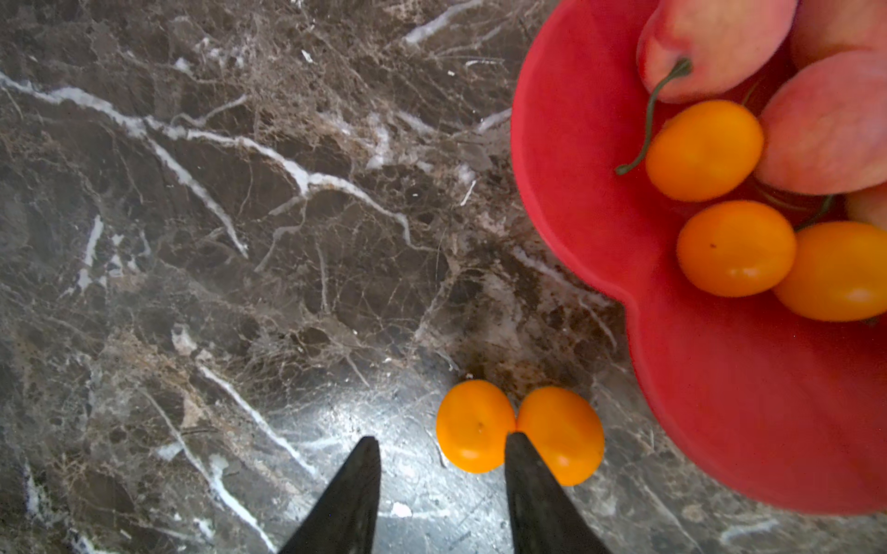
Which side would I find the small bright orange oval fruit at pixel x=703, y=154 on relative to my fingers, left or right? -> I'm going with right.
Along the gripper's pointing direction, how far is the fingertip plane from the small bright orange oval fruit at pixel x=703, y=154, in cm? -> Still 5.2 cm.
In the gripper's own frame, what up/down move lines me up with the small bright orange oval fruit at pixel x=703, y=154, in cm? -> Move the gripper 7.5 cm up.
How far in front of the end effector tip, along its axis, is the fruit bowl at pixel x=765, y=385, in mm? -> Close to 18 mm.
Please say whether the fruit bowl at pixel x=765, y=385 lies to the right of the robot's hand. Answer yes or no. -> yes
